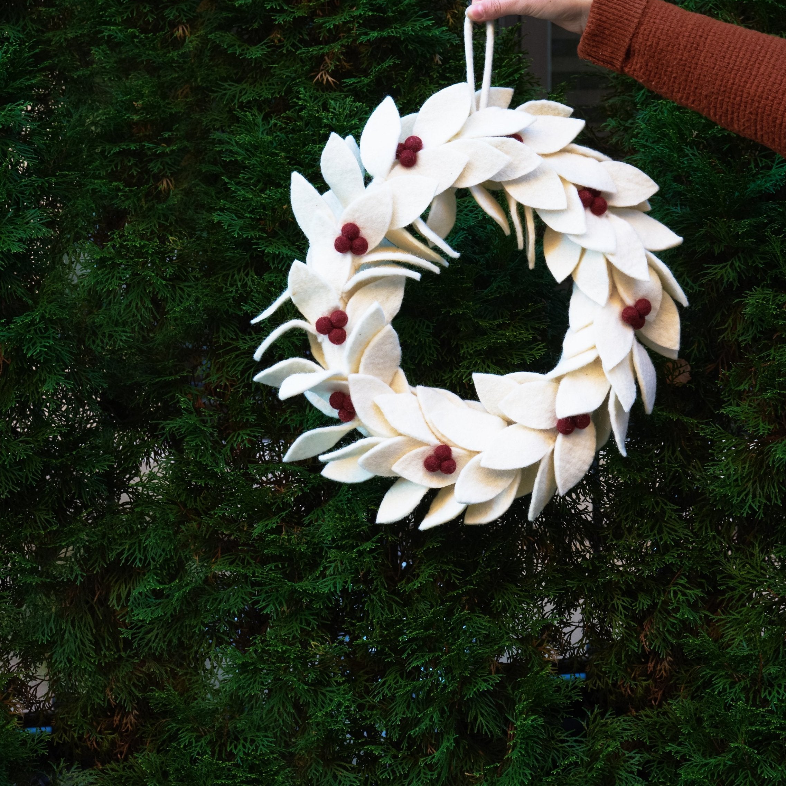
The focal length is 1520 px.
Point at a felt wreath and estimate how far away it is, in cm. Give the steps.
Pixel: (393, 253)
Edge pixels: (434, 525), (491, 23)
Size in the image = sqrt((491 - 434)^2 + (525 - 23)^2) = 505 px
Physical size: about 45.0 cm
Depth = focal length * physical size / size in the image = 1520 * 45.0 / 505 = 135.4 cm
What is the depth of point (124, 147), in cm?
152.6
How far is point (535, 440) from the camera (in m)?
1.35
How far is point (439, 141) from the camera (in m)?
1.36
